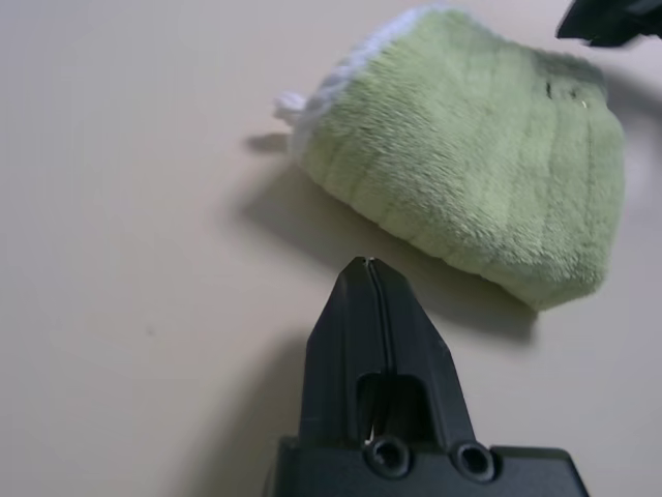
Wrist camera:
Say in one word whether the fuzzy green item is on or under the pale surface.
On
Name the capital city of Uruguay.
Montevideo
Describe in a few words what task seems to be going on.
Picking up or moving a cloth
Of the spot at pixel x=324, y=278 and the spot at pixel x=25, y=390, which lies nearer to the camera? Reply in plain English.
In the comparison between the spot at pixel x=324, y=278 and the spot at pixel x=25, y=390, the closer to the camera is the spot at pixel x=25, y=390.
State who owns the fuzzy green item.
I can't tell who owns it from the photo.
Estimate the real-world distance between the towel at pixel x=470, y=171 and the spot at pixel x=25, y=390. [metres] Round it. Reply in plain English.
distance from the towel at pixel x=470, y=171 to the spot at pixel x=25, y=390 is roughly 0.17 m
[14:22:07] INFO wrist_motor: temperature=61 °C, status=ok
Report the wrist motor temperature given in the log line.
61 °C
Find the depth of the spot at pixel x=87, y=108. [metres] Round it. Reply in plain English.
The picture puts the spot at pixel x=87, y=108 at a depth of 0.18 m.
